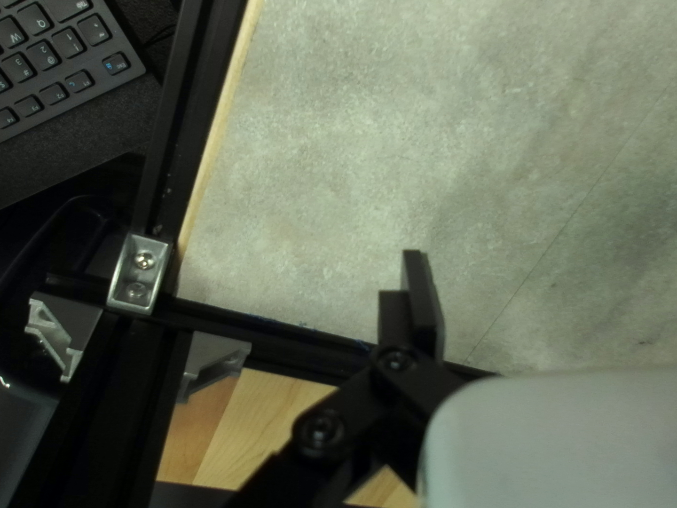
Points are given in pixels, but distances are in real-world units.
**What's the distance between point <249, 39> and point <497, 46>? Answer in a sentence.**
The estimated distance from point <497, 46> to point <249, 39> is 0.097 meters.

**camera distance: point <497, 46> less than point <210, 432>? True or false?**
True

**Seen from the camera, which is farther off, point <249, 39> or point <37, 79>? Answer in a sentence.**
Depth comparison of point <249, 39> and point <37, 79>: the farther is point <37, 79>.

